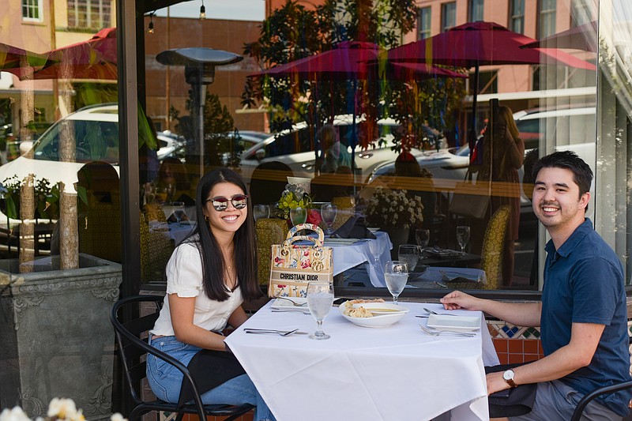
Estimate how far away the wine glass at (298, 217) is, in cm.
399.0
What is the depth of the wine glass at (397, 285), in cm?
262.1
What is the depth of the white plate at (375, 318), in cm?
232.0
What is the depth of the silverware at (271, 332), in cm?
226.4
